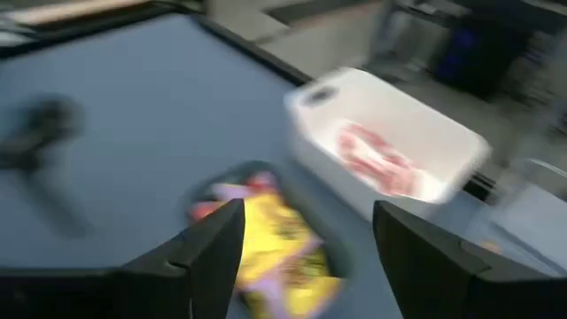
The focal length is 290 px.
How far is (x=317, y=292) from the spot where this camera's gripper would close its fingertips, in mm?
151

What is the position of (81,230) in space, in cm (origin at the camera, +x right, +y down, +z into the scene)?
(-20.7, 7.1, 28.9)

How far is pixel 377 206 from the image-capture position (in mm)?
102

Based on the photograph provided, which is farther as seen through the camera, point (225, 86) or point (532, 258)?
point (225, 86)

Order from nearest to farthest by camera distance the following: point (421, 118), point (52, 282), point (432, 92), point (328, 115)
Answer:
point (52, 282) → point (421, 118) → point (328, 115) → point (432, 92)

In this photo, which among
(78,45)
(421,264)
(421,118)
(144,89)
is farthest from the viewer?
(78,45)

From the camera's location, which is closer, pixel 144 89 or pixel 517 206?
pixel 517 206

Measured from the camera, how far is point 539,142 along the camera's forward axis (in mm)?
1754

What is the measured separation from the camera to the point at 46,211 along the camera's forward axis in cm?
30.0

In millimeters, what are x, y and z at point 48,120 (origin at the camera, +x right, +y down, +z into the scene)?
(-195, -34, 234)

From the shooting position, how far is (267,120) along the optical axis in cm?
42.8

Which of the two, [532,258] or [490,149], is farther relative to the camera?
[490,149]

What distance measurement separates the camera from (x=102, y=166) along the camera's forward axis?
34.5 cm

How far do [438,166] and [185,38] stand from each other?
0.509m

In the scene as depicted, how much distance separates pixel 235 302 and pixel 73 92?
405mm

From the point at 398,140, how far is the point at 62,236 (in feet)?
1.330

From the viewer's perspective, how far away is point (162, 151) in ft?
1.210

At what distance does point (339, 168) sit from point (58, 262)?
0.947ft

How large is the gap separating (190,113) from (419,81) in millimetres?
2102

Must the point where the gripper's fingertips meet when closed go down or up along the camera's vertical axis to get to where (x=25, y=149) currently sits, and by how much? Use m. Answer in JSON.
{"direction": "up", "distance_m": 0.027}

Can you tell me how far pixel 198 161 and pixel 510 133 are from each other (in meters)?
2.117

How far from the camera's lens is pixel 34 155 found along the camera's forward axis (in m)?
0.221

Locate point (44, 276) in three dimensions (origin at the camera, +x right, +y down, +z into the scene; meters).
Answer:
(-0.029, 0.014, 0.034)

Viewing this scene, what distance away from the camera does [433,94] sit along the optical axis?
2.022 metres

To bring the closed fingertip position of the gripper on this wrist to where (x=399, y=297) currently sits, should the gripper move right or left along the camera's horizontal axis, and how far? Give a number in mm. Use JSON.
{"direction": "right", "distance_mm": 24}

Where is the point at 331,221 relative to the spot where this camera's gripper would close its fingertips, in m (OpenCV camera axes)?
(0.041, 0.050, 0.215)

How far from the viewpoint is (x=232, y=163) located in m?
0.367
